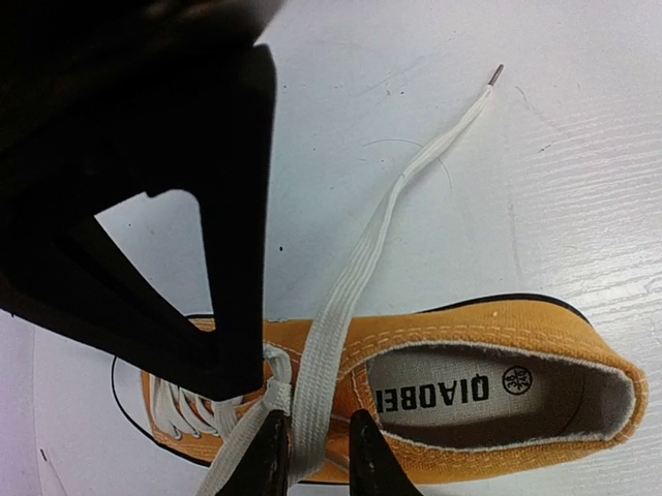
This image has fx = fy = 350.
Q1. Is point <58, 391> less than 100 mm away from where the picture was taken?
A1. No.

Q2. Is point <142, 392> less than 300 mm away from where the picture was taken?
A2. Yes.

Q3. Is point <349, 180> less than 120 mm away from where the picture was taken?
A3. No.

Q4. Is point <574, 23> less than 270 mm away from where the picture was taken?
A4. Yes.

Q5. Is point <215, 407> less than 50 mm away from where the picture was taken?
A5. No.

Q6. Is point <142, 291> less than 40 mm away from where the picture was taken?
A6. No.

